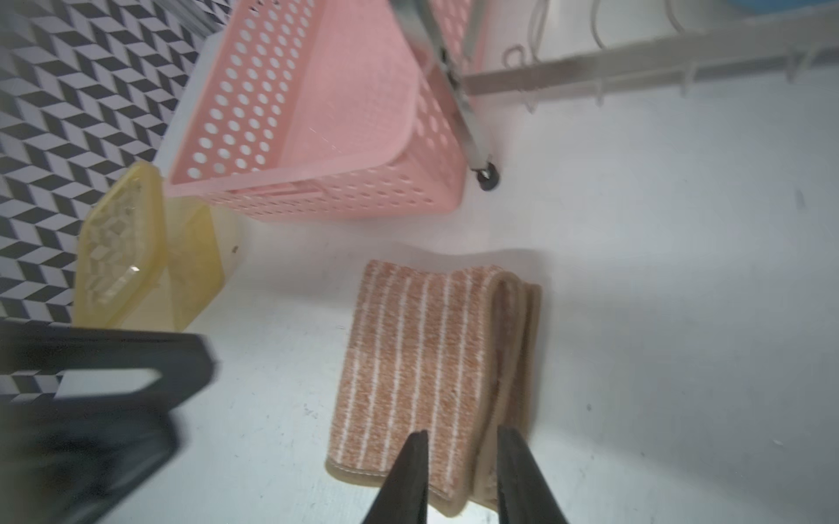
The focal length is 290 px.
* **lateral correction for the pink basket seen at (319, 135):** Left: 11.7 cm
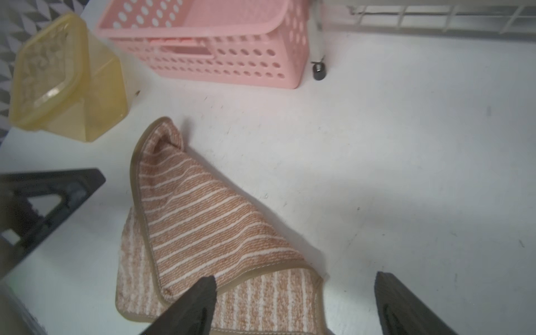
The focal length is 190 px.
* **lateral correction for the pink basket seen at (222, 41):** Left: 4.8 cm
